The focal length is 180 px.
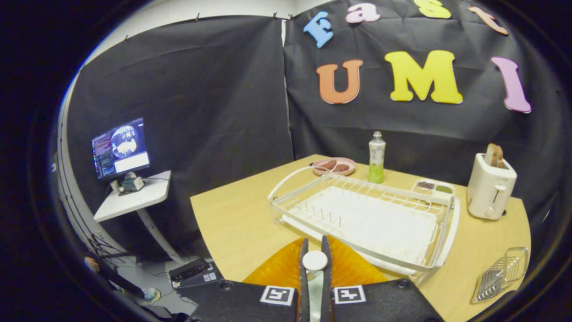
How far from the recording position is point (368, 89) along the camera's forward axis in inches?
30.04

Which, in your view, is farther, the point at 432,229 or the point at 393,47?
the point at 393,47

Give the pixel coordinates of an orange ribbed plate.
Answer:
(280, 270)

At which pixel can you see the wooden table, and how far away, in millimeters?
(234, 225), 444 millimeters

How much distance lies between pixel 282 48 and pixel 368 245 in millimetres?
1401

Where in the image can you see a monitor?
[120,148]

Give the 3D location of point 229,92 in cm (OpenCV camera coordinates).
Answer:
(-34.5, -45.0, 92.1)

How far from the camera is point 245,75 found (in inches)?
37.56

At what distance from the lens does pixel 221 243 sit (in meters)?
0.369

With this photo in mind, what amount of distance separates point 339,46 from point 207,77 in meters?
0.779

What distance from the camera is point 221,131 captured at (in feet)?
3.113

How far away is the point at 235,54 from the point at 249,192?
0.937 metres

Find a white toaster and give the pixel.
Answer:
(490, 186)

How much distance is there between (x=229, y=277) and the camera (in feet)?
0.848

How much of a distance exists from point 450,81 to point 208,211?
3.672ft

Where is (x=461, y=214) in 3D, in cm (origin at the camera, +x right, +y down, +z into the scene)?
(51.7, 18.4, 30.5)

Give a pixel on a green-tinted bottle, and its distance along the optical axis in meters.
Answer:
(376, 158), 0.576 meters

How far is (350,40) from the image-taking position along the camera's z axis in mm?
732

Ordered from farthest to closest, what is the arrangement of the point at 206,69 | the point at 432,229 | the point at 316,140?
the point at 316,140
the point at 206,69
the point at 432,229

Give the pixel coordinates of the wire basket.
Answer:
(501, 274)

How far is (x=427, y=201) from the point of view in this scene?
1.213 ft

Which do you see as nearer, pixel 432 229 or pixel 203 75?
pixel 432 229

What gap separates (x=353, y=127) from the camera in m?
0.888
